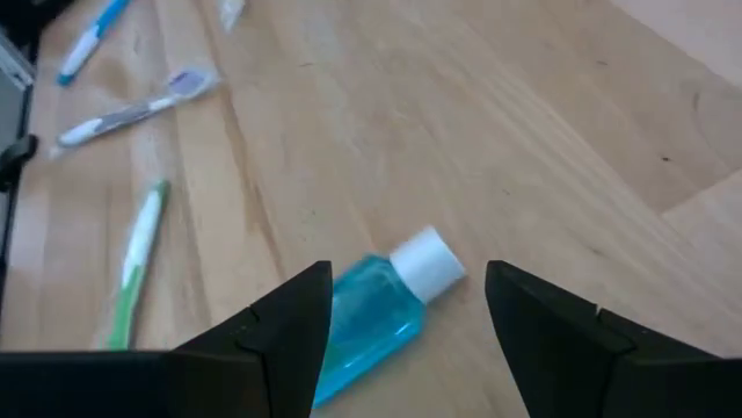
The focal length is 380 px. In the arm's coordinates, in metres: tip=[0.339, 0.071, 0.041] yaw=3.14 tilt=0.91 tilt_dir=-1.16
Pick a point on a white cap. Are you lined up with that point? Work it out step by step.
White cap: at (429, 267)
Spot straight below the gripper: (452, 303)
Error right in the picture ~ -0.003 m
Error up in the picture ~ 0.010 m
Picture right, in the arm's axes = (cos(yaw), sin(yaw)) = (cos(3.14), sin(3.14)) = (-1.000, 0.002)
Picture up, in the arm's axes = (-sin(yaw), cos(yaw)) = (-0.002, -1.000)
Move = error right * picture right + error up * picture up = -0.003 * (-1.000, 0.002) + 0.010 * (-0.002, -1.000) = (0.003, -0.010) m
Target = tip + move = (0.339, 0.071) + (0.003, -0.010) = (0.342, 0.061) m
Length of the move = sqrt(0.003**2 + (-0.010)**2) = 0.010 m
Lined up (within 0.02 m)? 0.010 < 0.02, so yes
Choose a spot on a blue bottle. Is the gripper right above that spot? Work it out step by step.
Blue bottle: at (385, 289)
Spot straight below the gripper: (452, 303)
Error right in the picture ~ -0.021 m
Error up in the picture ~ 0.004 m
Picture right, in the arm's axes = (cos(yaw), sin(yaw)) = (cos(3.14), sin(3.14)) = (-1.000, 0.002)
Picture up, in the arm's axes = (-sin(yaw), cos(yaw)) = (-0.002, -1.000)
Move = error right * picture right + error up * picture up = -0.021 * (-1.000, 0.002) + 0.004 * (-0.002, -1.000) = (0.021, -0.004) m
Target = tip + move = (0.339, 0.071) + (0.021, -0.004) = (0.360, 0.067) m
Length of the move = sqrt(0.021**2 + (-0.004)**2) = 0.021 m
Lined up (within 0.02 m)? 0.021 >= 0.02, so no
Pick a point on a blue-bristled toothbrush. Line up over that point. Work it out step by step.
Blue-bristled toothbrush: at (88, 41)
Spot straight below the gripper: (452, 303)
Error right in the picture ~ -0.342 m
Error up in the picture ~ 0.288 m
Picture right, in the arm's axes = (cos(yaw), sin(yaw)) = (cos(3.14), sin(3.14)) = (-1.000, 0.002)
Picture up, in the arm's axes = (-sin(yaw), cos(yaw)) = (-0.002, -1.000)
Move = error right * picture right + error up * picture up = -0.342 * (-1.000, 0.002) + 0.288 * (-0.002, -1.000) = (0.341, -0.289) m
Target = tip + move = (0.339, 0.071) + (0.341, -0.289) = (0.680, -0.218) m
Length of the move = sqrt(0.341**2 + (-0.289)**2) = 0.447 m
Lined up before the move (within 0.02 m)? 0.447 >= 0.02, so no
